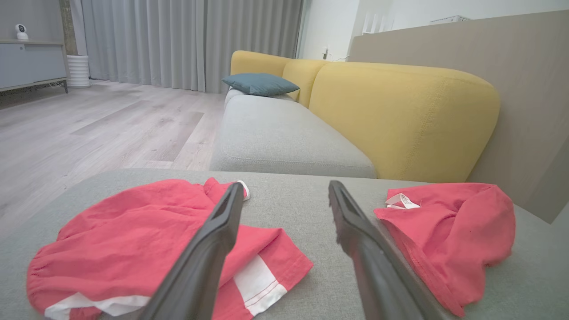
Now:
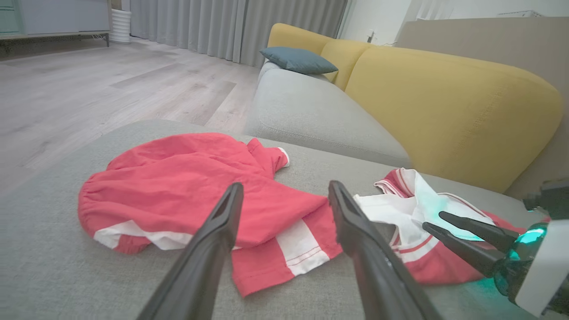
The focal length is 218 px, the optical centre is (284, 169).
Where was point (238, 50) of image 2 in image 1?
[203, 79]
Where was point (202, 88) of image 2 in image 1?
[170, 122]
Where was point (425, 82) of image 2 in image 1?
[375, 93]
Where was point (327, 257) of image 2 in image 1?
[285, 289]
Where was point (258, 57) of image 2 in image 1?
[223, 84]
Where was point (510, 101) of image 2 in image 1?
[450, 100]
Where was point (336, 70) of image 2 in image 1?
[297, 89]
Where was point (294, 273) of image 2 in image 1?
[253, 313]
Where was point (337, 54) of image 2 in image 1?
[296, 74]
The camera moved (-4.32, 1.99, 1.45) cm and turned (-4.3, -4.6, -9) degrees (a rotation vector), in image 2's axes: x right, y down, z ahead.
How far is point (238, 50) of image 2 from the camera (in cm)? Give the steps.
Same point in image 1: (203, 79)
Lens distortion: small
Corrected for the turn = (203, 79) rotated by (4.3, 4.6, 9) degrees = (236, 51)
Disparity in x = 236 − 238 = -2 px, too small to triangulate
Estimated depth ≈ 332.1 cm
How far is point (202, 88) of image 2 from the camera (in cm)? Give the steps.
Same point in image 1: (170, 122)
Lens distortion: small
Corrected for the turn = (170, 122) rotated by (4.3, 4.6, 9) degrees = (199, 91)
Disparity in x = 199 − 202 = -3 px, too small to triangulate
Estimated depth ≈ 185.9 cm
